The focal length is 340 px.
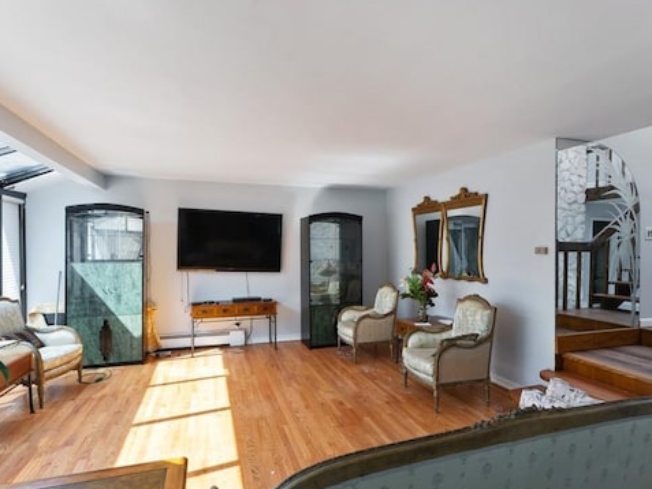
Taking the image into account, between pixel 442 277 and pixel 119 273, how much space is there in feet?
13.4

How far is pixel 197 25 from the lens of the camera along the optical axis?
4.55ft

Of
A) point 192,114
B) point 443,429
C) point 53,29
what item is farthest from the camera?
point 443,429

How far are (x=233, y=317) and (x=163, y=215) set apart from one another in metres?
1.77

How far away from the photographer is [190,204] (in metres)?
4.82

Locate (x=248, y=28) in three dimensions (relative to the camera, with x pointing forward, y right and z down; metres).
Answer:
(1.41, -0.34, -0.93)

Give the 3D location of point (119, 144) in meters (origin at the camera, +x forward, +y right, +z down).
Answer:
(3.01, -1.91, -0.93)

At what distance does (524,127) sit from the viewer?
2796mm

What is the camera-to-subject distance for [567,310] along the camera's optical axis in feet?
10.8

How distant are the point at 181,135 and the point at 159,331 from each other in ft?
10.1

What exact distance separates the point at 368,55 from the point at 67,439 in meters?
3.36

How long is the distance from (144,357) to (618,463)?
452cm

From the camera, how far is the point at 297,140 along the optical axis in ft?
9.67

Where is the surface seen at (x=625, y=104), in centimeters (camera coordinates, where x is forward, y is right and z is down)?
(239, 207, -98)

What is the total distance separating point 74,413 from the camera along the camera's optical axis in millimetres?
2941

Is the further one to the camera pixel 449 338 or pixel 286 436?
pixel 449 338

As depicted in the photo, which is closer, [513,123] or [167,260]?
[513,123]

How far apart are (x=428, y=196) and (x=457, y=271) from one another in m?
1.13

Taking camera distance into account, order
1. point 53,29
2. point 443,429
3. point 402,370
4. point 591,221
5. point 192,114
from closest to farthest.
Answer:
point 53,29 < point 192,114 < point 443,429 < point 591,221 < point 402,370

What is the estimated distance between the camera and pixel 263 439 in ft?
8.53

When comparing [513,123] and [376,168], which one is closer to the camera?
[513,123]

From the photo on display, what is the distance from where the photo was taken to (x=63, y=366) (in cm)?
323

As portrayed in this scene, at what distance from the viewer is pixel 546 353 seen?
10.6 feet
